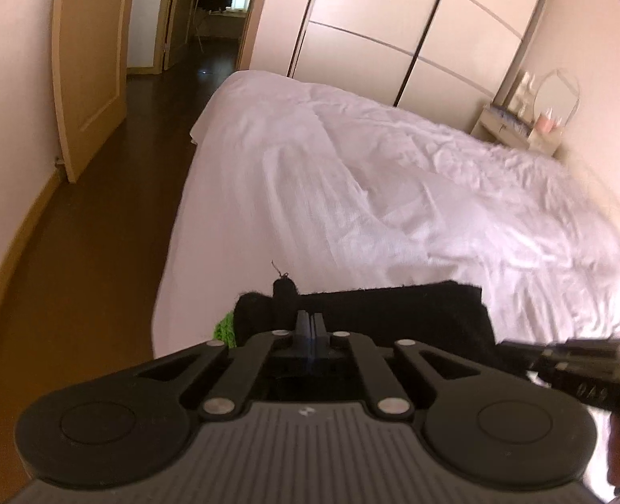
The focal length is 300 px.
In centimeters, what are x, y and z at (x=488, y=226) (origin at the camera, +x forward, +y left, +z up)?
(52.0, -35.8, 5.1)

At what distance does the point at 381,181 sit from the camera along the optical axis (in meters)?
0.501

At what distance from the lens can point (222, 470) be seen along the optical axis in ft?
0.134

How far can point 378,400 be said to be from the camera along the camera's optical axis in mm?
62

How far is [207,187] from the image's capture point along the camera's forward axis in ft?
1.305

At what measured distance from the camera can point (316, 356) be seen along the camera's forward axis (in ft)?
0.327

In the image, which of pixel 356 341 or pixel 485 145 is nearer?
pixel 356 341

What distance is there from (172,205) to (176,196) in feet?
0.204

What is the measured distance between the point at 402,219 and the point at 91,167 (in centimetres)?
144.1

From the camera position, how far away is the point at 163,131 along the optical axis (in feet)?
4.882

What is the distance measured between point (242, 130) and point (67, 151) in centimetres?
101.1

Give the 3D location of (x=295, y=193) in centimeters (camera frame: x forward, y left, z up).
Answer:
(42.3, 2.0, 8.3)

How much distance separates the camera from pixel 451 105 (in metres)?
1.958

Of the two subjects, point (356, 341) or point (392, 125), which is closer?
point (356, 341)

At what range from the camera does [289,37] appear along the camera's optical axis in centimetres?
143.8

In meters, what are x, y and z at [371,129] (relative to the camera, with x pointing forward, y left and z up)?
(0.725, -0.160, 0.320)

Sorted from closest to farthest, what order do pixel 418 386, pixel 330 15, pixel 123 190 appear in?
1. pixel 418 386
2. pixel 123 190
3. pixel 330 15

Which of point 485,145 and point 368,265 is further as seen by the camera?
point 485,145

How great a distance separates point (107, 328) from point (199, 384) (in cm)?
89.2

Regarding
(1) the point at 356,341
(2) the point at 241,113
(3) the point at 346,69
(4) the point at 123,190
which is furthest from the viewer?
(3) the point at 346,69

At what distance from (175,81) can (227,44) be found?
78.85 inches

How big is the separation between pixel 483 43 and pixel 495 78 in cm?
34.1

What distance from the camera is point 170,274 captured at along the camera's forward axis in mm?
319
